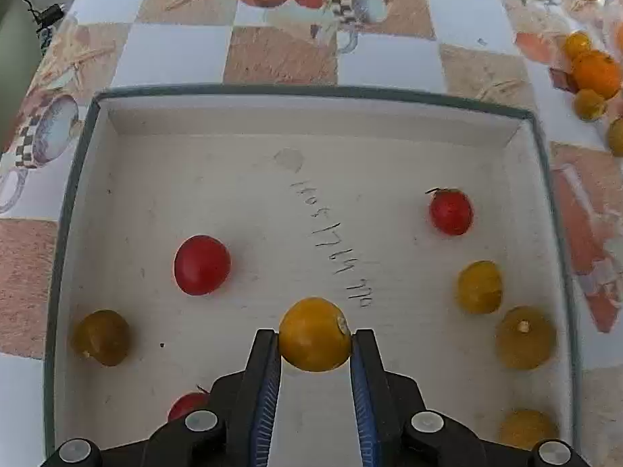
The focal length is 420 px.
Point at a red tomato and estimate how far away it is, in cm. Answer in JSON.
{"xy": [201, 265], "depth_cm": 15.7}
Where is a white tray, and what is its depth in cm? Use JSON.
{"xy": [170, 165], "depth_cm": 18.9}
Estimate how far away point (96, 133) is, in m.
0.17
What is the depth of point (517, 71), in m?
0.23
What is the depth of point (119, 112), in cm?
17.4
